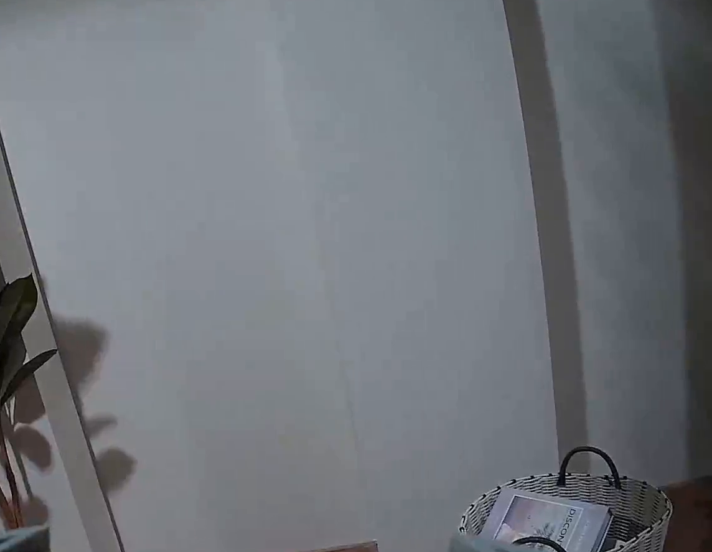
In this photo, of point [442, 347] and point [631, 429], the one closer to the camera is point [442, 347].
From the viewpoint of this photo, point [15, 173] is 1.55 m away.
Point [15, 434] has a depth from the camera of 1.44 m.
The distance between the camera and point [641, 21] comes out to 1.65 m.
The distance separating point [15, 434] and point [552, 236] is roughly 1.53 m.
The z-distance from the camera to point [262, 375] is 1.67 m.
